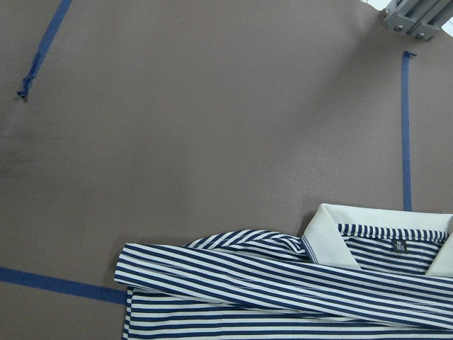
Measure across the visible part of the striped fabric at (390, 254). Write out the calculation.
True size ≈ 4.2 cm
Edge pixels: (389, 272), (393, 228)
Size in pixels = √((393 − 389)² + (272 − 228)²) = 44 px
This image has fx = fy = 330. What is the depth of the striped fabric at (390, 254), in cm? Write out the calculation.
Depth = focal length × true size ÷ size in pixels = 330 × 4.2 ÷ 44 = 31.5 cm
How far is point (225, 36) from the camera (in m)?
0.372
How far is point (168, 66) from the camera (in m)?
0.344
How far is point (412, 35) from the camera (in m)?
0.428
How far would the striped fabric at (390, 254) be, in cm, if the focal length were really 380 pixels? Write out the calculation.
Depth = focal length × true size ÷ size in pixels = 380 × 4.2 ÷ 44 = 36.3 cm
